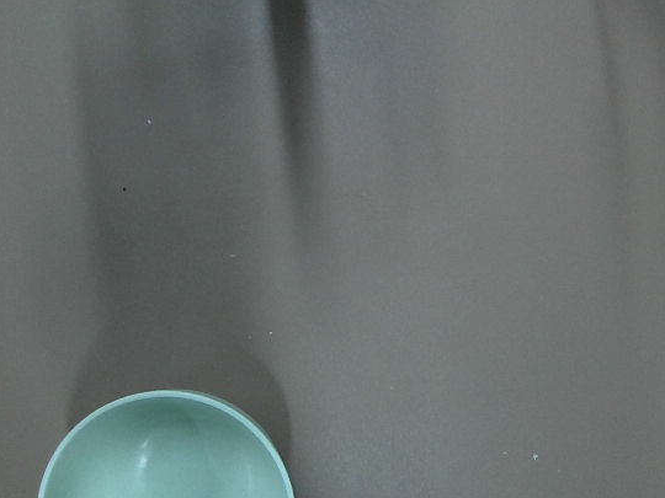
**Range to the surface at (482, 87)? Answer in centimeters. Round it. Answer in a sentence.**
The depth of the surface at (482, 87) is 35 cm.

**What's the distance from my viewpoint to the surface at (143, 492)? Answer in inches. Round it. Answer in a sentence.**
From the lens, the surface at (143, 492) is about 13 in away.

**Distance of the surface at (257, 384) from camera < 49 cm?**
yes

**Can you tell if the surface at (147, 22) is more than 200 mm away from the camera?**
yes

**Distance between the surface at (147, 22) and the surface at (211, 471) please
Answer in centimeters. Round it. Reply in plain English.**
Straight-line distance, the surface at (147, 22) to the surface at (211, 471): 27 cm.

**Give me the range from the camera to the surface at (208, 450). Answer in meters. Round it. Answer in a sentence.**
Along the camera's viewing axis, the surface at (208, 450) is 0.34 m out.

